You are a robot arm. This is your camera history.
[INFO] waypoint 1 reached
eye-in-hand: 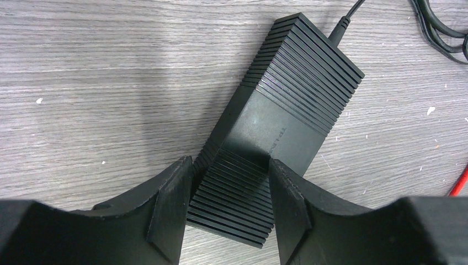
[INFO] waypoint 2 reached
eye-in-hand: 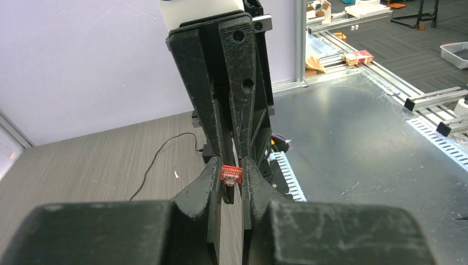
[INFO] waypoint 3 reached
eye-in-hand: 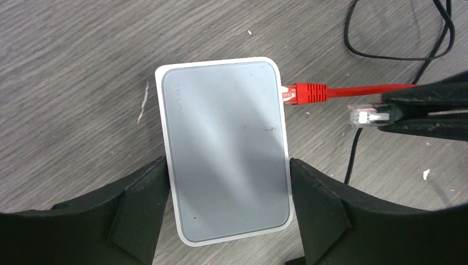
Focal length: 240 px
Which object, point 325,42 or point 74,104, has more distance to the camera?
point 325,42
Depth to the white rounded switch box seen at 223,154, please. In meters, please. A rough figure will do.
0.13
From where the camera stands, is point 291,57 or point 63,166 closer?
point 63,166
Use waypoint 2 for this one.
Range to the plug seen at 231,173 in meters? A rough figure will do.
0.14
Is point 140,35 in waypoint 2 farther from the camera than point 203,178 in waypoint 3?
yes
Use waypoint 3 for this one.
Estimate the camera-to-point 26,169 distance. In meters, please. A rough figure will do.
0.13
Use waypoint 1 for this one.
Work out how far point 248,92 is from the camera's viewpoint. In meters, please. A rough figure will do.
0.14
